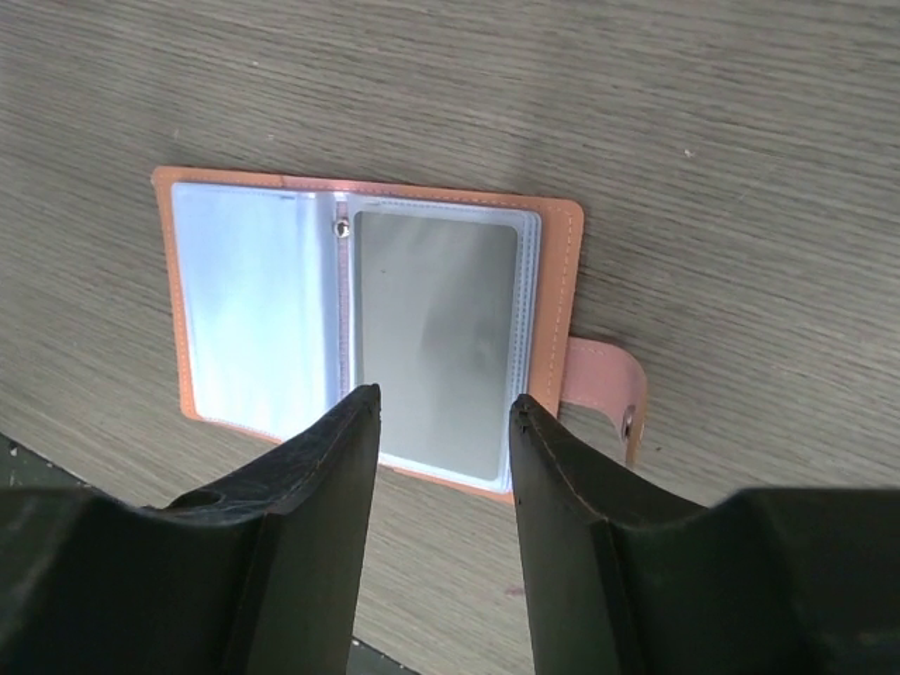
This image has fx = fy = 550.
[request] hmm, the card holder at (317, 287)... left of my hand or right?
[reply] left
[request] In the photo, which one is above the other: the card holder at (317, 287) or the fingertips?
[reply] the card holder at (317, 287)
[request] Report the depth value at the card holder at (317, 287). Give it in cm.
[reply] 19.1
